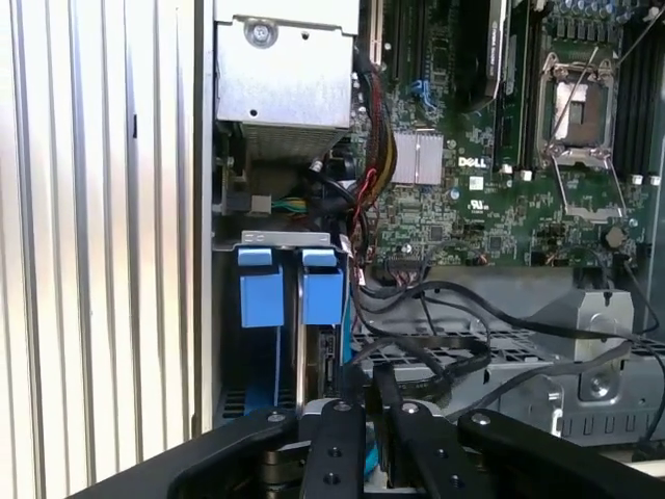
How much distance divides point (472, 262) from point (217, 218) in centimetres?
24.8

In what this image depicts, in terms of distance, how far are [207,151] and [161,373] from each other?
226 millimetres

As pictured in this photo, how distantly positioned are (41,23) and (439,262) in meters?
0.365

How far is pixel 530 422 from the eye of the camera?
0.266m

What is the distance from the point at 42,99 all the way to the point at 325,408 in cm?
32.7

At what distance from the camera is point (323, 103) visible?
0.623 ft

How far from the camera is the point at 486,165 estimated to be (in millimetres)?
366

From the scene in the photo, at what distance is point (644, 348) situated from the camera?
1.133 feet

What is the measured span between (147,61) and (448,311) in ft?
1.093

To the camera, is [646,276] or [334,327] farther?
[646,276]

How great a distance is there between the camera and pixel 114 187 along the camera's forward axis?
1.049 feet

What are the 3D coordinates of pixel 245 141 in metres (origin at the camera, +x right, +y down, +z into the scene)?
(-0.047, -0.062, 0.226)

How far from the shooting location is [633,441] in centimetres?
32.5

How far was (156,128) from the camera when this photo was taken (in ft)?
1.064

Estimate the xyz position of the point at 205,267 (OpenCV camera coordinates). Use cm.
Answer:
(-5.7, 0.6, 18.4)

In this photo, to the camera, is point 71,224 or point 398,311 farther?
point 398,311

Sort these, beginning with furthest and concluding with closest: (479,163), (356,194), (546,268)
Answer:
1. (546,268)
2. (479,163)
3. (356,194)

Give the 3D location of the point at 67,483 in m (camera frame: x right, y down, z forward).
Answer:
(-0.210, 0.181, 0.322)

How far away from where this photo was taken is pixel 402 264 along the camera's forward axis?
358mm

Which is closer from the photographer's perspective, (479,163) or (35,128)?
(35,128)

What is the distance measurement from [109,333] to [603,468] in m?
0.333

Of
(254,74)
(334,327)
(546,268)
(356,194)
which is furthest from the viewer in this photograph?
(546,268)

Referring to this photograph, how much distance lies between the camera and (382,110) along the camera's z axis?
27.0cm
